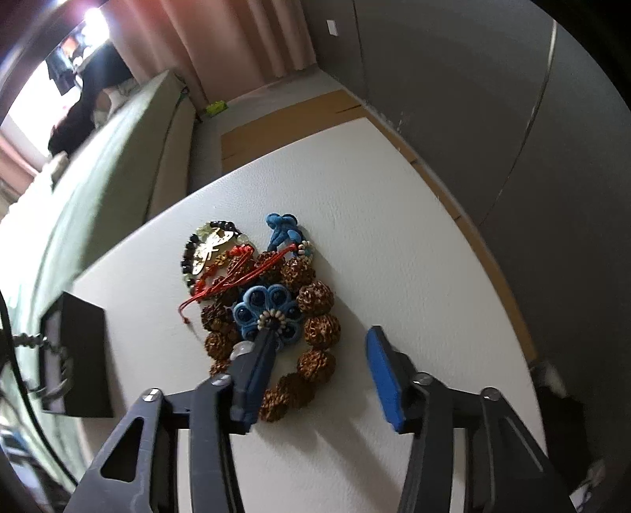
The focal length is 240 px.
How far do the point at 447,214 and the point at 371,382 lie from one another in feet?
0.364

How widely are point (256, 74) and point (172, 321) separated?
1515mm

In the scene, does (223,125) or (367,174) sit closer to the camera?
(367,174)

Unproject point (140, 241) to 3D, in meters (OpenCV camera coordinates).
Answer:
(-0.185, -0.032, 0.201)

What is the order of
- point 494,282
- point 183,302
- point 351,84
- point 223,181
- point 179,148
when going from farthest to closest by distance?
point 351,84
point 179,148
point 494,282
point 223,181
point 183,302

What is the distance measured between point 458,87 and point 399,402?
0.630 m

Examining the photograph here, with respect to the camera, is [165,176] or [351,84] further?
[351,84]

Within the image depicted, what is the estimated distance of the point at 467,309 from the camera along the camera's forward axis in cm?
11.5

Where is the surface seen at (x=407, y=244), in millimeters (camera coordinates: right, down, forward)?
(53, -16, 137)

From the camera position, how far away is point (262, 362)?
88 millimetres

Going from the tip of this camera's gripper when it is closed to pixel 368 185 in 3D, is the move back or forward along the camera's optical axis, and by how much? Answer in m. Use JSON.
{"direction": "forward", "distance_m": 0.030}

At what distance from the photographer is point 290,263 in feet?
0.420

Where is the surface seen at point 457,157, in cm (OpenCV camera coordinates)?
(37.1, -30.7, 52.2)

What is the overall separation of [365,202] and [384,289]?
0.061 m

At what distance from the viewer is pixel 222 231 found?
0.169 meters

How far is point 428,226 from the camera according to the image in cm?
13.8

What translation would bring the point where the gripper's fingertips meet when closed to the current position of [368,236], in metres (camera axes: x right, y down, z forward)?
(0.029, -0.058, 0.016)

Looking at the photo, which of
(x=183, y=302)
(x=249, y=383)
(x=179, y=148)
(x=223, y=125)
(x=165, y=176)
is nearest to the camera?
(x=249, y=383)

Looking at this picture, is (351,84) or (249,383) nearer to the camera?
(249,383)

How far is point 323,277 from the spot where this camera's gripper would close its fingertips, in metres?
0.036

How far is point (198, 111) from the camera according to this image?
1.138 meters

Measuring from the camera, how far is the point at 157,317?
161mm

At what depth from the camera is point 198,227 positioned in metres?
0.184

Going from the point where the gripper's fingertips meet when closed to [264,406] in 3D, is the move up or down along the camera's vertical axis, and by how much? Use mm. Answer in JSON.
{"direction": "down", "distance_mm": 31}

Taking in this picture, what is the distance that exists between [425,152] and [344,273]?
730mm

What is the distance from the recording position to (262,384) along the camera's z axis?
0.081m

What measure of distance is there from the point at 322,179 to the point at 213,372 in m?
0.149
